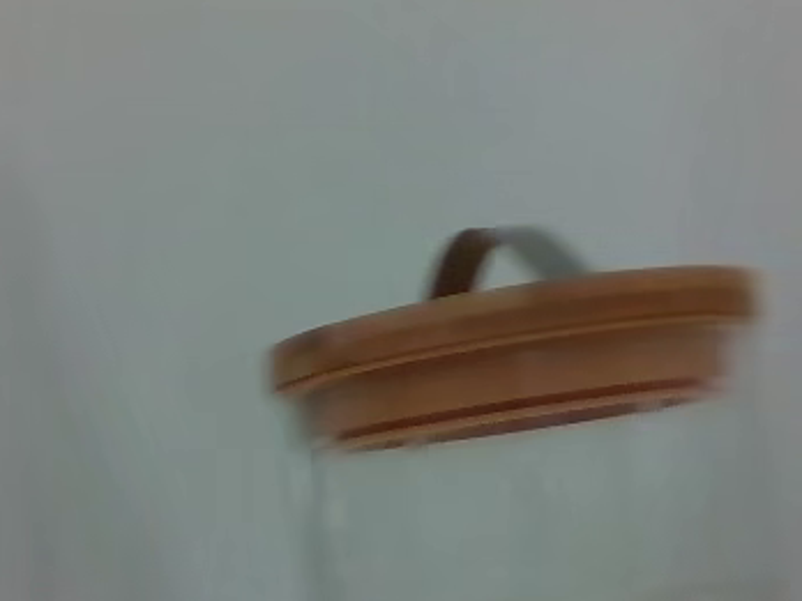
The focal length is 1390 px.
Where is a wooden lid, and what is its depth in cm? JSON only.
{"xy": [468, 360], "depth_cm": 38.0}
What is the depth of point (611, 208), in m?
0.616
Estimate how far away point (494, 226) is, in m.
0.674
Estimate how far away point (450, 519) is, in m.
0.394
